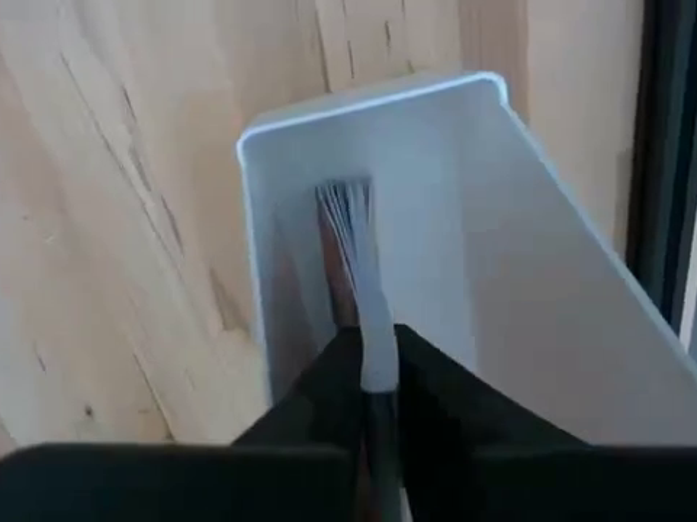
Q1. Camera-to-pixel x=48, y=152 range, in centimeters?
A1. 20.5 centimeters from the camera.

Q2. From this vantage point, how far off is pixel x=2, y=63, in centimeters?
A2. Its depth is about 18.8 centimeters.

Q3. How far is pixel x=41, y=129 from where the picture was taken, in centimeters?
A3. 20.0 centimeters.

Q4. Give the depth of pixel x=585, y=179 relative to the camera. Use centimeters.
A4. Roughly 23.8 centimeters from the viewpoint.

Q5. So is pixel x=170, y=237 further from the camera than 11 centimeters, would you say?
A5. yep

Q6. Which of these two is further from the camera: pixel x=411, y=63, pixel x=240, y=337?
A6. It's pixel x=240, y=337.

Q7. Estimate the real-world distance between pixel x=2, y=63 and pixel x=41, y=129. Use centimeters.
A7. They're about 2.9 centimeters apart.

